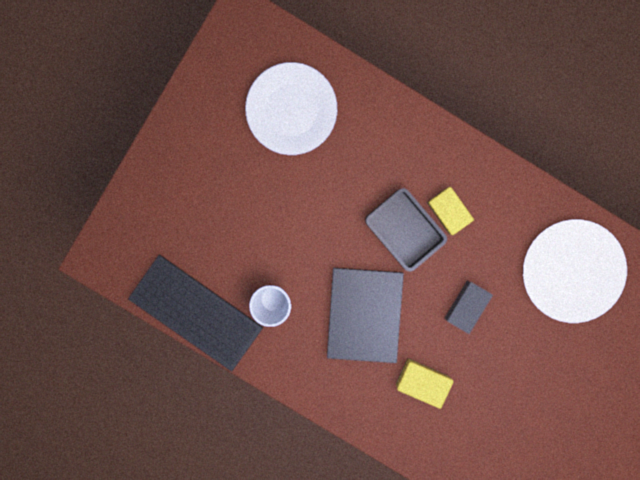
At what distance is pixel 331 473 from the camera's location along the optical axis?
212.2cm

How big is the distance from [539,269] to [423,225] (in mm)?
294

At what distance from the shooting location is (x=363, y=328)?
1411 millimetres

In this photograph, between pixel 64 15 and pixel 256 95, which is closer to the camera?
pixel 256 95

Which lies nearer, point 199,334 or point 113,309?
point 199,334

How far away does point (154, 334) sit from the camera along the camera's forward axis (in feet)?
6.871

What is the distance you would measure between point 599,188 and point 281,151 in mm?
1251

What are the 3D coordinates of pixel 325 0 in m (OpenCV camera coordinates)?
(0.019, -0.810, 2.033)

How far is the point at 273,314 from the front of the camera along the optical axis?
4.602 feet

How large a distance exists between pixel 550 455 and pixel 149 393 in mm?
1327

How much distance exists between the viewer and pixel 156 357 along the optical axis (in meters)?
2.099

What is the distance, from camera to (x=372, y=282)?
1.405 metres

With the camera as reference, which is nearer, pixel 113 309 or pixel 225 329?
pixel 225 329

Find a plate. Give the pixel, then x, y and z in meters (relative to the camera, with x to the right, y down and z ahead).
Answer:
(575, 271), at (0.606, 0.075, 1.425)

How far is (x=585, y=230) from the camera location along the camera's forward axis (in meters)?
1.410

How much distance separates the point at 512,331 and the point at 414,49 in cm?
106.6

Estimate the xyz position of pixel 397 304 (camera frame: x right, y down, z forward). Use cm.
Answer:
(18.2, 15.1, 140.8)

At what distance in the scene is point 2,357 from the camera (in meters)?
2.098

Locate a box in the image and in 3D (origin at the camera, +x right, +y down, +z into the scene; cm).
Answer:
[365, 315], at (10.7, 17.7, 141.0)
